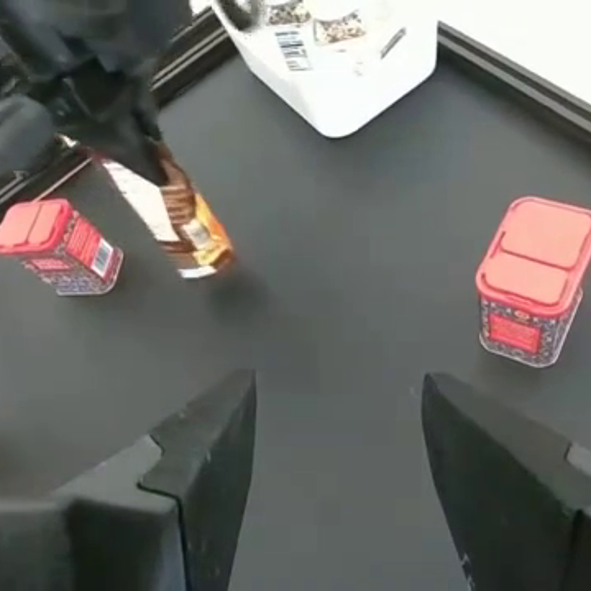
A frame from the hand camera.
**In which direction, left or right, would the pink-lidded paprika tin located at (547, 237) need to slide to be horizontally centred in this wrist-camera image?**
Left

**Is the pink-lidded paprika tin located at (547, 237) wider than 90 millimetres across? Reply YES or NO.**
NO

